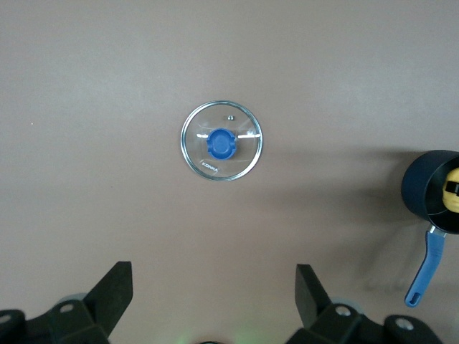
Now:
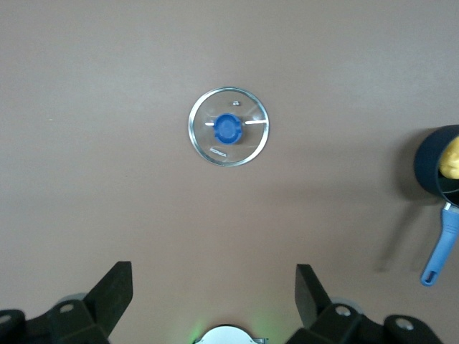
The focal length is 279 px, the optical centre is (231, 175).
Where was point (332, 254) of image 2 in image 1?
[319, 272]
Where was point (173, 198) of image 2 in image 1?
[161, 210]
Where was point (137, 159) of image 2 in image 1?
[124, 169]
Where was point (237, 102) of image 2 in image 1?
[231, 117]
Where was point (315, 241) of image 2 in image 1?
[303, 259]
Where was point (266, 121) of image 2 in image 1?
[259, 135]
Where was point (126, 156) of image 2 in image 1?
[113, 166]
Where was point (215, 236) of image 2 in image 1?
[202, 251]
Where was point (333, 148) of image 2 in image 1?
[324, 167]
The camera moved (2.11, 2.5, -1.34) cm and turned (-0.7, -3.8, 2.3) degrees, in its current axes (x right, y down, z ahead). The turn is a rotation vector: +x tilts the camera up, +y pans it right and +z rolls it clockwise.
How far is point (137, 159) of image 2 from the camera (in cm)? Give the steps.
Same point in image 1: (124, 169)
Lens distortion: small
With the camera's turn undone = (124, 169) rotated by (0.7, 3.8, -2.3) degrees = (144, 170)
Shift in y = 170 - 159 = 11 px
Pixels from centre = 170 - 175 = -5 px
Depth = (focal length * move down - pixels from centre * move ahead) / shift = (279 * 2.5 - (-5) * (-1.34)) / 11 = (697.5 - 6.7) / 11 = 690.8 / 11 = 62.8 cm
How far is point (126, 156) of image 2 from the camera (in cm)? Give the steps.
Same point in image 1: (113, 166)
Lens distortion: small
With the camera's turn undone = (113, 166) rotated by (0.7, 3.8, -2.3) degrees = (134, 167)
Shift in y = 167 - 156 = 11 px
Pixels from centre = 167 - 175 = -8 px
Depth = (focal length * move down - pixels from centre * move ahead) / shift = (279 * 2.5 - (-8) * (-1.34)) / 11 = (697.5 - 10.72) / 11 = 686.78 / 11 = 62.4 cm
